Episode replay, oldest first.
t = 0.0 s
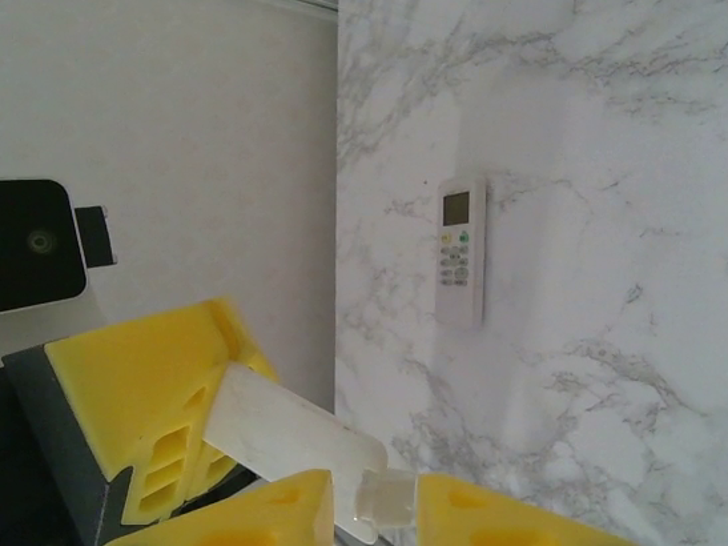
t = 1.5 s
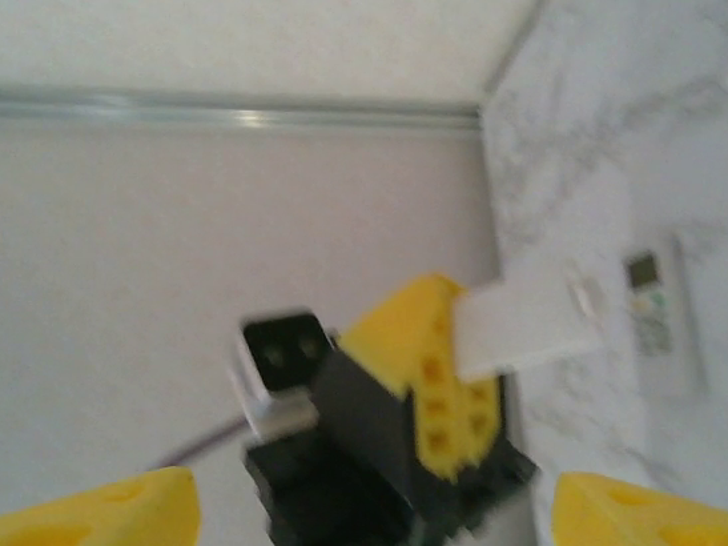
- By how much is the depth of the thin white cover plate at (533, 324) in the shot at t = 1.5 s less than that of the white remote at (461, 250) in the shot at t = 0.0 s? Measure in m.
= 0.304
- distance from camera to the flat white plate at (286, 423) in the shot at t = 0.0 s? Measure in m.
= 0.111
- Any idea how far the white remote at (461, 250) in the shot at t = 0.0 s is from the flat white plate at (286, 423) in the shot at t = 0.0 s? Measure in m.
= 0.356
